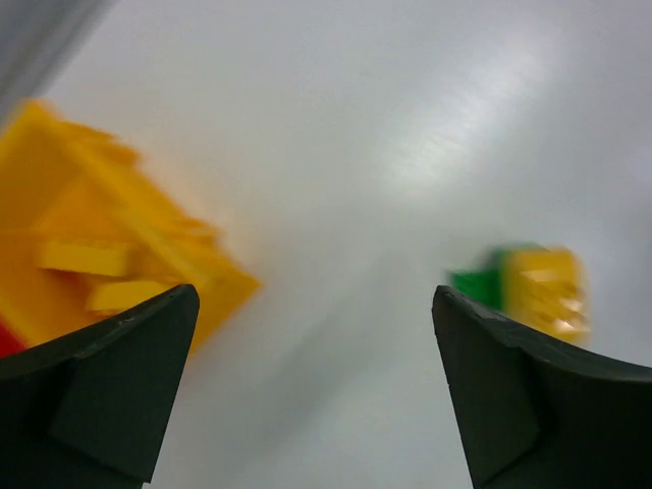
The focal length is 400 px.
Tell me the distance from the viewpoint to point column 71, row 242. No need to be exact. Reply in plain English.
=> In camera coordinates, point column 71, row 242 has a depth of 28 cm.
Which is the more faraway one, point column 148, row 358 or point column 473, row 142? Reply in plain English.
=> When point column 148, row 358 and point column 473, row 142 are compared by camera distance, the farther is point column 473, row 142.
Determine the distance from point column 634, row 96 to point column 314, row 176. No need to be exact. Reply in plain English.
=> The direct distance between point column 634, row 96 and point column 314, row 176 works out to 23 cm.
In this photo, does point column 263, row 403 lie less than 70 cm from the point the shot was taken from? Return a boolean.
=> True
Camera-to-point column 634, row 96 range? No need to be exact. Reply in plain English.
=> The distance between the lens and point column 634, row 96 is 27 cm.
What's the distance from my viewpoint to point column 350, row 82? No need to be exact. Reply in plain English.
=> Seen from the camera, point column 350, row 82 lies at a depth of 29 cm.
Range to point column 314, row 176? No need to be exact. Reply in plain English.
=> Seen from the camera, point column 314, row 176 lies at a depth of 30 cm.
Give me the direct distance from point column 263, row 403 to point column 350, row 82. No need to be exact. Reply in plain English.
=> A string stretched from point column 263, row 403 to point column 350, row 82 would measure 26 cm.
